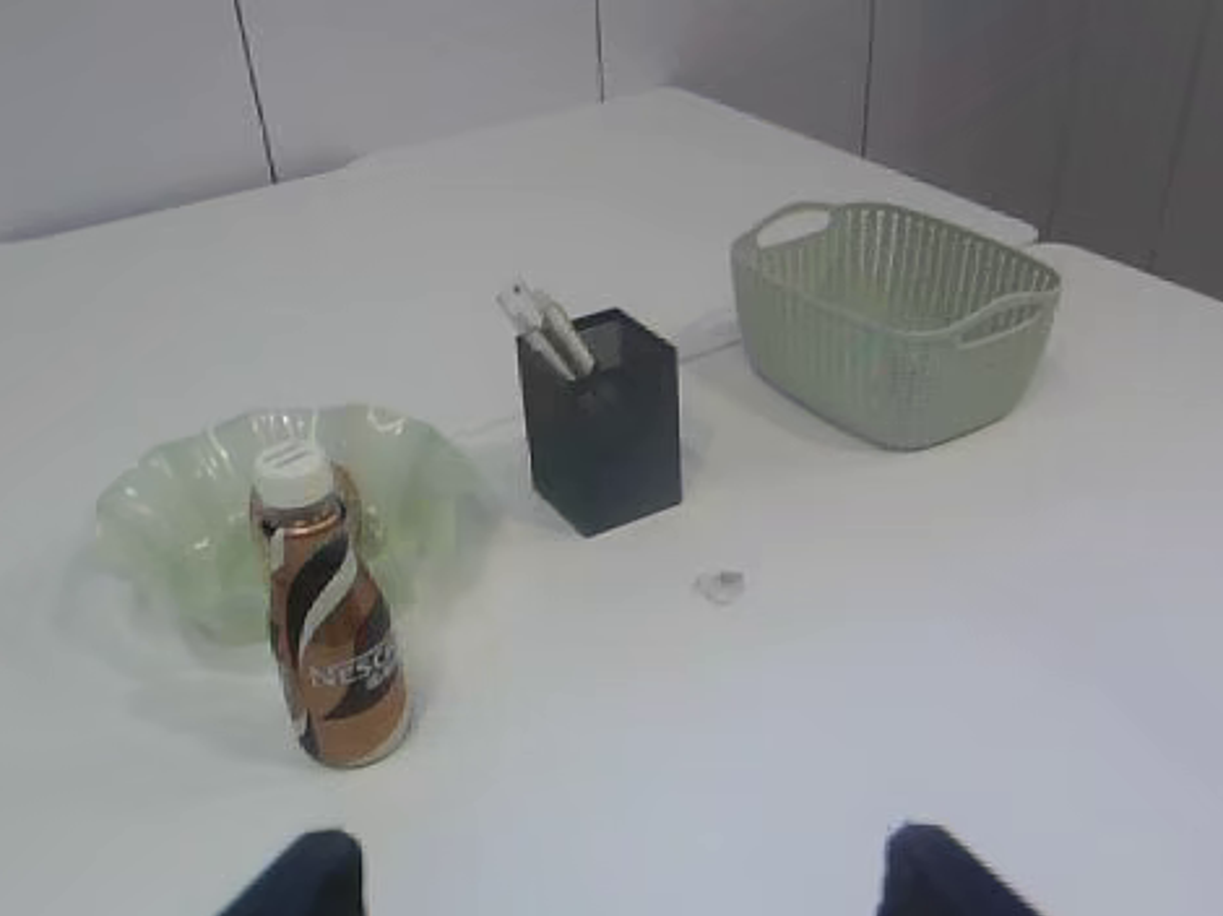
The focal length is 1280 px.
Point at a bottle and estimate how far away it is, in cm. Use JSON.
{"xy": [326, 612], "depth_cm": 57.6}
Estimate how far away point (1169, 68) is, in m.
1.689
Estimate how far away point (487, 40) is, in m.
1.347
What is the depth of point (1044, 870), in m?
0.558
